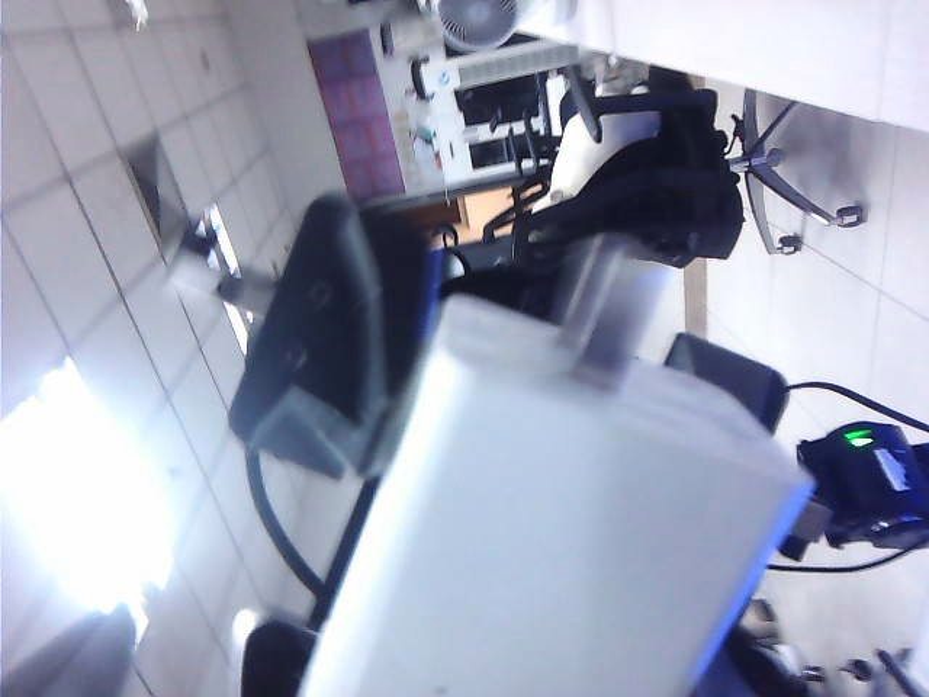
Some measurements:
> What's the horizontal offset of the small white plastic charger block at (569,537) from the tool tip in this view?
Options: right: 2cm | left: 2cm
right: 2cm
> In the wrist cam view, is the small white plastic charger block at (569,537) up or down from where the gripper points, and by how much?
Options: up: 2cm | down: 2cm
up: 2cm
> Estimate the camera's range to the small white plastic charger block at (569,537).
Options: 8cm | 17cm | 25cm | 11cm
8cm
